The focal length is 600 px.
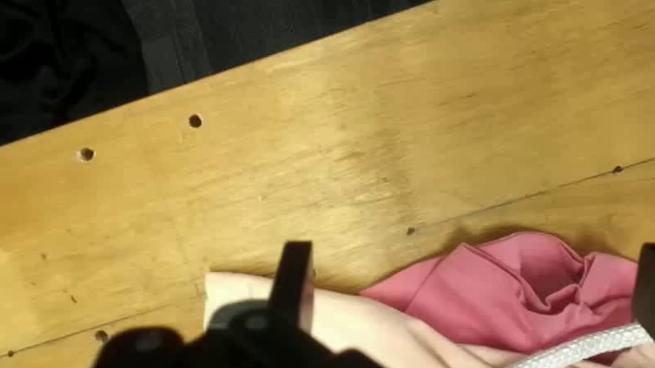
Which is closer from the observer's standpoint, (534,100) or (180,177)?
(534,100)

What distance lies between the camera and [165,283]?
1.440ft

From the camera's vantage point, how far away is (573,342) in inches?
14.58

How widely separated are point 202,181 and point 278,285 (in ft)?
0.991

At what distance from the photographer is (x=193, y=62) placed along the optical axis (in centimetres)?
130.2

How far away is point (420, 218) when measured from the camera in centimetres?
41.3

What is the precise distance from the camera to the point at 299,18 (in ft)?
4.140

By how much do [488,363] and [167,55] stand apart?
3.602ft

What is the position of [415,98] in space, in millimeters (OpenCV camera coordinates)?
(59, -58, 400)

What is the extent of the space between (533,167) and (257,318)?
324 mm

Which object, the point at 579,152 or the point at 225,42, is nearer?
the point at 579,152

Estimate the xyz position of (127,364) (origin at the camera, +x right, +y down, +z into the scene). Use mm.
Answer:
(-33, 30, 103)

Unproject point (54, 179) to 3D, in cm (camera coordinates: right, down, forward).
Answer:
(-19.0, -0.3, 43.4)

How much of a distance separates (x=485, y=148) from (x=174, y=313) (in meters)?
0.250

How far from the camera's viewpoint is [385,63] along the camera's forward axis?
0.399 m

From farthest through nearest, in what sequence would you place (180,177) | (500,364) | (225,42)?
(225,42)
(180,177)
(500,364)

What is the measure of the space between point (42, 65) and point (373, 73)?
109.3 cm

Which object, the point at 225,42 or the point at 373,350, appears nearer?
the point at 373,350

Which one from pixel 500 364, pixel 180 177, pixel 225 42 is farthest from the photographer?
pixel 225 42

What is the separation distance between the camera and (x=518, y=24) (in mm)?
385

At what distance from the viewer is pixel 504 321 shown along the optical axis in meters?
0.389

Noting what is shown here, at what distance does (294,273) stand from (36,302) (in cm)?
37.9

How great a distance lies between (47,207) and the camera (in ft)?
1.438
